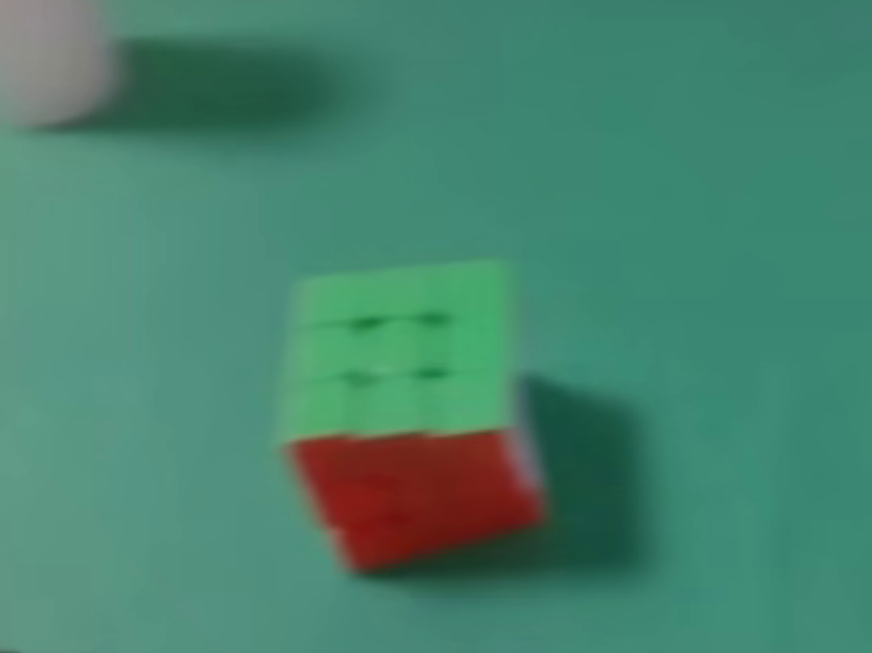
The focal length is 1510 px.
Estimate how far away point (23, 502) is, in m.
0.442
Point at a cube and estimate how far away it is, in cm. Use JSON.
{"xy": [406, 438], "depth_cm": 37.9}
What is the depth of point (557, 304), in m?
0.477
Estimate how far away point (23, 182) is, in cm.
53.1
